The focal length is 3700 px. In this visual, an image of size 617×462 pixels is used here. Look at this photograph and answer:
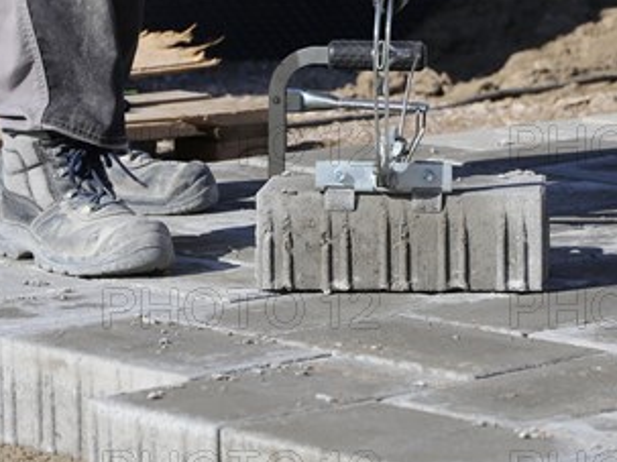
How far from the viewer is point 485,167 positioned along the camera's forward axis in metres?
9.06

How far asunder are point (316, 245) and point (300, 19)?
28.6ft

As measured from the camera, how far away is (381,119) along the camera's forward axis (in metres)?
6.94

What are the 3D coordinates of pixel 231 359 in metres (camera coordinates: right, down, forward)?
(-0.12, 0.20, 5.87)

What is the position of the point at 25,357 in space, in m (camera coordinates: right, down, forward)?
(-0.46, 0.21, 6.05)

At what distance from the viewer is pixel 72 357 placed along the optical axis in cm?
593

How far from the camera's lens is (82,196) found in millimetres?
7278

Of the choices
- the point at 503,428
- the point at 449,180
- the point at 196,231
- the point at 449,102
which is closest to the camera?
the point at 503,428

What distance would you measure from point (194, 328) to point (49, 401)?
342 millimetres

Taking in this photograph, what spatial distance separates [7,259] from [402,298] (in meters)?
1.08

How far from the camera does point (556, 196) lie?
27.7ft

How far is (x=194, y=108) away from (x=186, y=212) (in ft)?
6.40

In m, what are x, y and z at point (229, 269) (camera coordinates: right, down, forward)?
(-0.15, 0.07, 7.13)

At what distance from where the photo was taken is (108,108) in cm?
734

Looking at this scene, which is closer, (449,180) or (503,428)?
(503,428)

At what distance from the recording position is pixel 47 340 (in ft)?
19.9

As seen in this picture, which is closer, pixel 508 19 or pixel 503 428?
pixel 503 428

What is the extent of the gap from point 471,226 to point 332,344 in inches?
26.1

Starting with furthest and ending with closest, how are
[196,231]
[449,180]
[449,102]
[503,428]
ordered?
[449,102] > [196,231] > [449,180] > [503,428]

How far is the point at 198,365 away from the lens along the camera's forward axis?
228 inches

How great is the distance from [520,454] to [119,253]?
2.12 metres

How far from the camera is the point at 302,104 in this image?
797 centimetres

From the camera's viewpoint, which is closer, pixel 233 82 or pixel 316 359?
pixel 316 359
